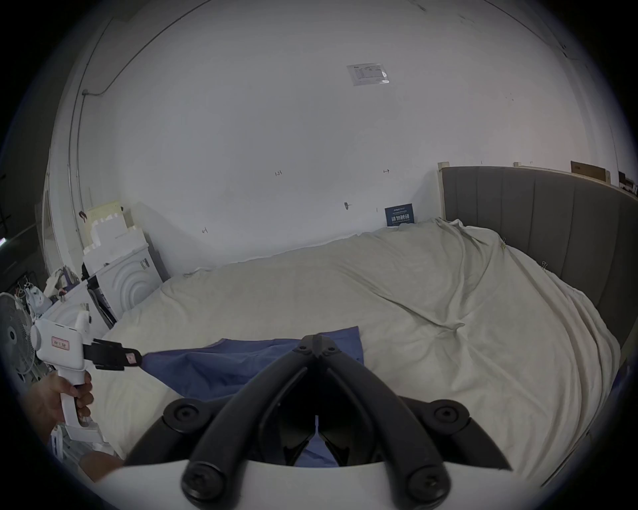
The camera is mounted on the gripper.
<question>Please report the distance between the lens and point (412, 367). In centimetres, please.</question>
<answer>approx. 27.5 cm</answer>
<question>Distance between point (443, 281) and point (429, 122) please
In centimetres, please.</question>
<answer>approx. 99.2 cm</answer>
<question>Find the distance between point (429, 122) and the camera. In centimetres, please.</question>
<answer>approx. 81.7 cm</answer>
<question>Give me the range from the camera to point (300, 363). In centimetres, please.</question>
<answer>approx. 7.8 cm</answer>
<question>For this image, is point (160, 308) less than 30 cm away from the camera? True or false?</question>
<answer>false</answer>
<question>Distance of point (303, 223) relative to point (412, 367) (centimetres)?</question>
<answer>approx. 95.6 cm</answer>
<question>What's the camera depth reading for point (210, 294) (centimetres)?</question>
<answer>approx. 74.8 cm</answer>
